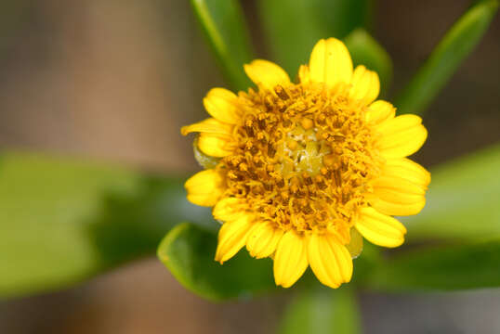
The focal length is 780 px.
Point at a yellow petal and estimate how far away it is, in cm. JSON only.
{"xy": [397, 206], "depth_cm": 8.3}
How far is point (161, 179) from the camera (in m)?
0.113
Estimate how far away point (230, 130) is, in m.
0.086
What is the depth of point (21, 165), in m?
0.113
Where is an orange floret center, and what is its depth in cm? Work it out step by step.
Pixel: (302, 158)
Endpoints: (250, 89), (352, 224)
Span in pixels = √((352 − 250)² + (224 − 89)²) = 169 px
Physical span ≈ 1.9 cm
Distance = focal length × physical span / span in pixels = 780 × 1.9 / 169 = 8.8 cm
